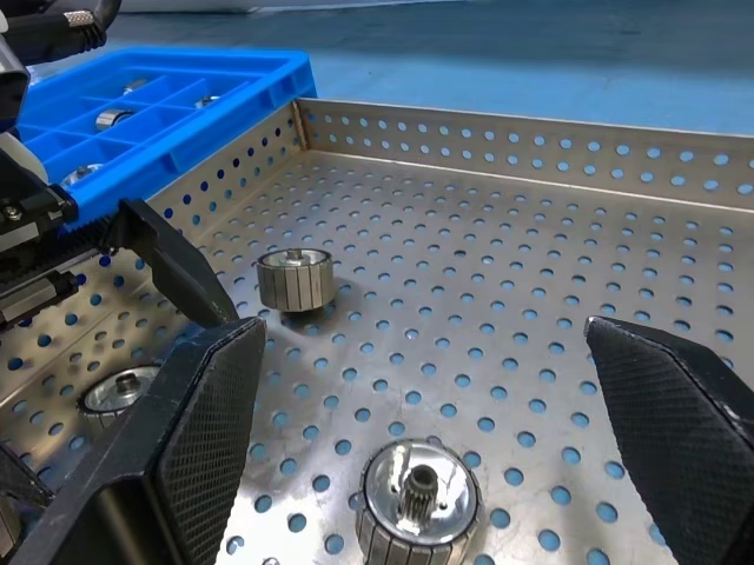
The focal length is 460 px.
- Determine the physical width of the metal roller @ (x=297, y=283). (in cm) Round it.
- ~3 cm.
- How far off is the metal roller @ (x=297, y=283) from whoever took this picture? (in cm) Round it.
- ~21 cm.
